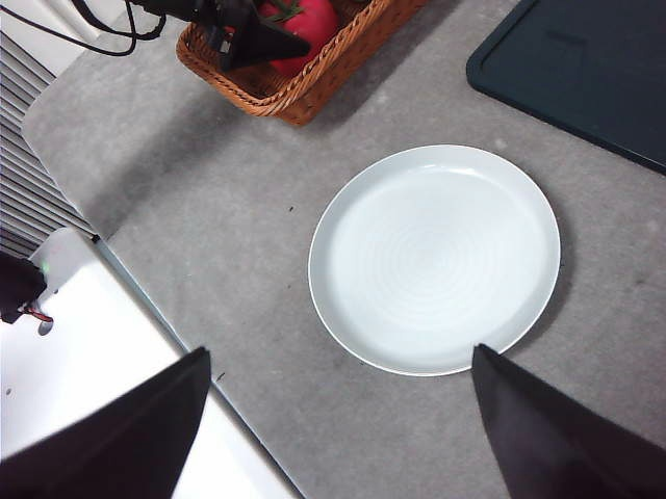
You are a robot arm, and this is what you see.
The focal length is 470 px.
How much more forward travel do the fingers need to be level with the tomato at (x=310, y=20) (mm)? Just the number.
367
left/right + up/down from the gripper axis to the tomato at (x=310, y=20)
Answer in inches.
left: 1 and up: 4
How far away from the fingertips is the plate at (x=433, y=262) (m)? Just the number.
0.25
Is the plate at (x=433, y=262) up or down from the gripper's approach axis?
down
